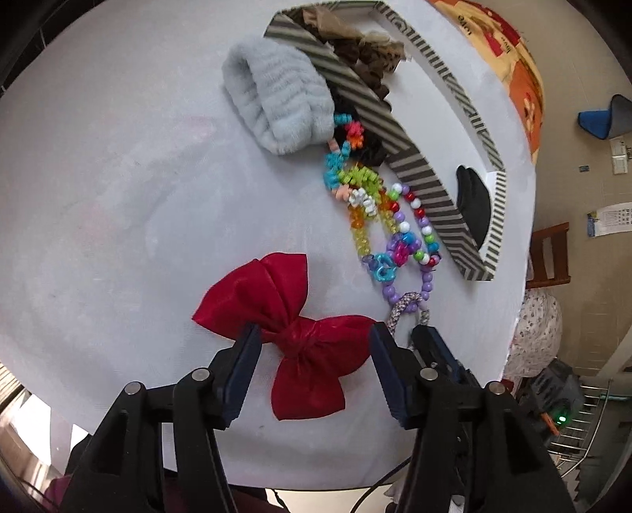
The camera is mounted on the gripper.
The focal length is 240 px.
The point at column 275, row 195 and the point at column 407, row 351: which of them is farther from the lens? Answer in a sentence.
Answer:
As for the point at column 275, row 195 and the point at column 407, row 351, the farther away is the point at column 275, row 195.
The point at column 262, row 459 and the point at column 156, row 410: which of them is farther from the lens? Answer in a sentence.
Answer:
As for the point at column 262, row 459 and the point at column 156, row 410, the farther away is the point at column 262, row 459.
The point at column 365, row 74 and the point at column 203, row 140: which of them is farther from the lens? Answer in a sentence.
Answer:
As for the point at column 365, row 74 and the point at column 203, row 140, the farther away is the point at column 365, row 74.
